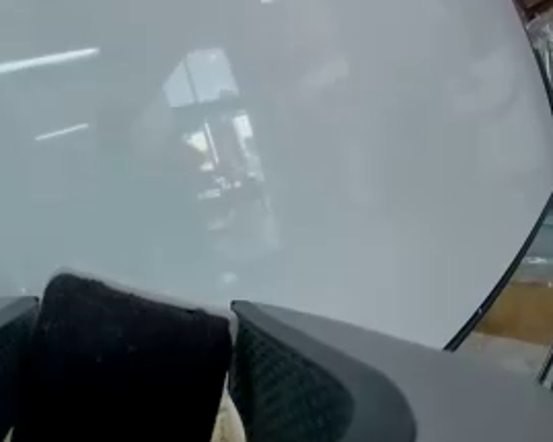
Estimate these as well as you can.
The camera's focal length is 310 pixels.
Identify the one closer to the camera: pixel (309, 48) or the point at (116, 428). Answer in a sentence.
The point at (116, 428) is nearer the lens.
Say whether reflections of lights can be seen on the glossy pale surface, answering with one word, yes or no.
Yes
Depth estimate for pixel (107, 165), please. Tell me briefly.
162 mm.
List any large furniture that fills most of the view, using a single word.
Table
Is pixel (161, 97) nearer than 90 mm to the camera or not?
No.
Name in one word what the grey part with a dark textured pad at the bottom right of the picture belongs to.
Gripper
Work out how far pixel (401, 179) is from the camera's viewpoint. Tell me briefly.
Estimated at 322 mm.
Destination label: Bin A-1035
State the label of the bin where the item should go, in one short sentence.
The item should go in bin A-1035.
